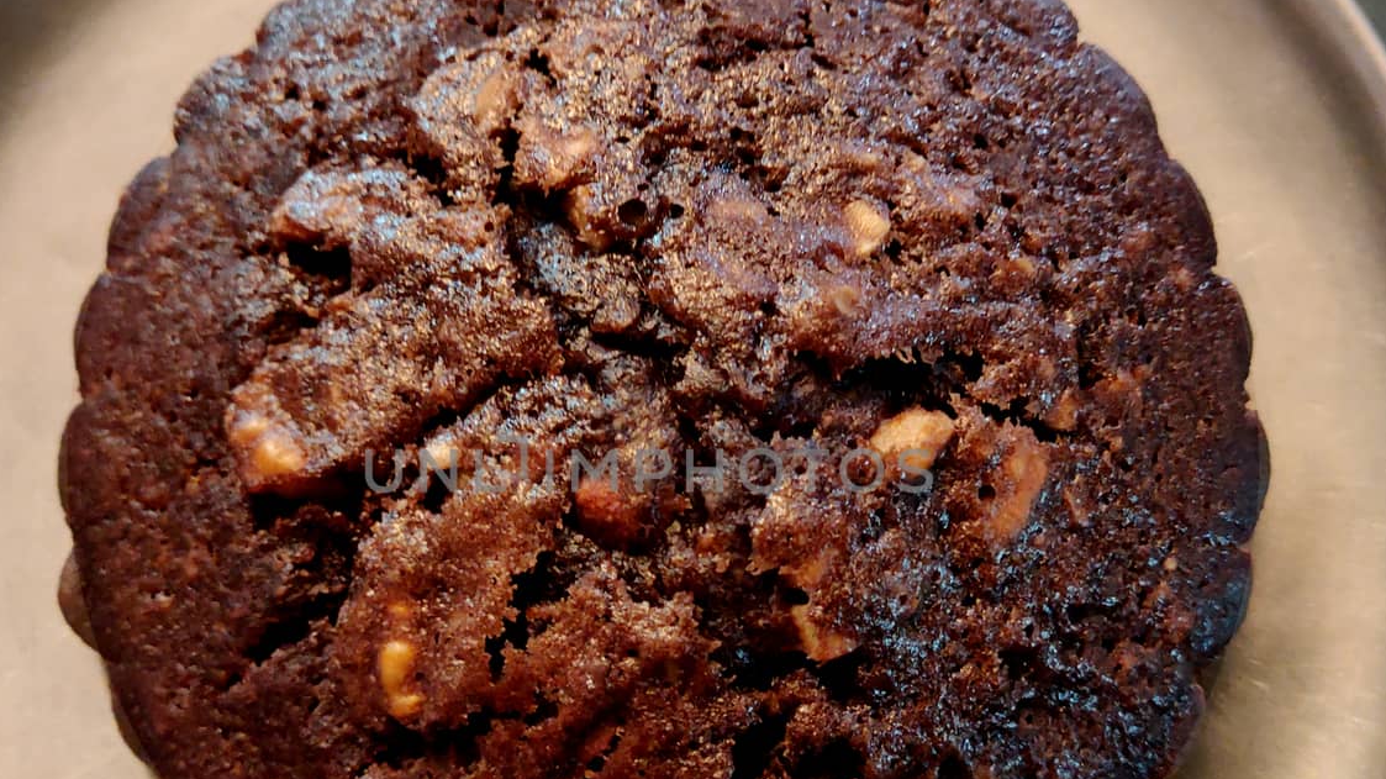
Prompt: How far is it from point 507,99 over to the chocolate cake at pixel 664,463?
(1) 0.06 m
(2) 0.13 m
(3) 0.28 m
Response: (1)

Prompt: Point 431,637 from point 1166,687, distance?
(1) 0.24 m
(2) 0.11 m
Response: (2)

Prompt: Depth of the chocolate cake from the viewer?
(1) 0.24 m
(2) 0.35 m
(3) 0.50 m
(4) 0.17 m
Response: (1)

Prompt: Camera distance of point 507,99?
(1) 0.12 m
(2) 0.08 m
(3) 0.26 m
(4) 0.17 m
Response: (3)

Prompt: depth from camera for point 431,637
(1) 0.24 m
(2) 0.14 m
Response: (1)

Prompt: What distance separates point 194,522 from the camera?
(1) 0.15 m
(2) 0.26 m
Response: (2)

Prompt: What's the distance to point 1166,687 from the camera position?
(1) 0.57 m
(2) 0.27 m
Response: (2)

